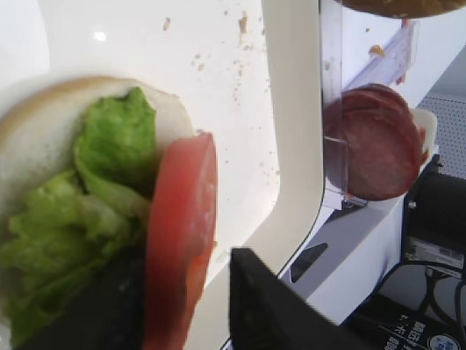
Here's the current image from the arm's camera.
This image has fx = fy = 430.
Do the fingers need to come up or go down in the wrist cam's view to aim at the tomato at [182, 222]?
Up.
